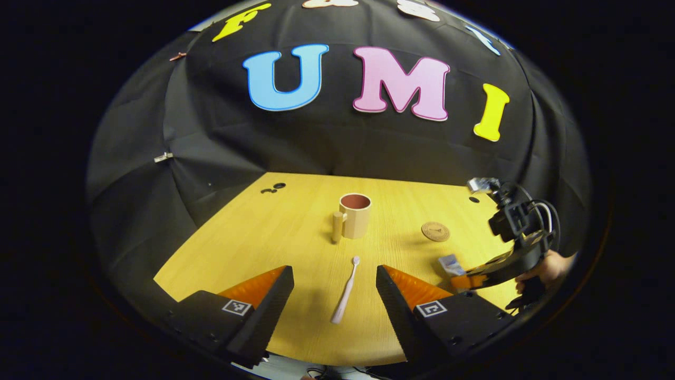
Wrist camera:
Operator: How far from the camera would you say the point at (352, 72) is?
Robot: 412 mm
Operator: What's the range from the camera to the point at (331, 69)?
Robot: 411 mm
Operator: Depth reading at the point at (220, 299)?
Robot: 63 mm
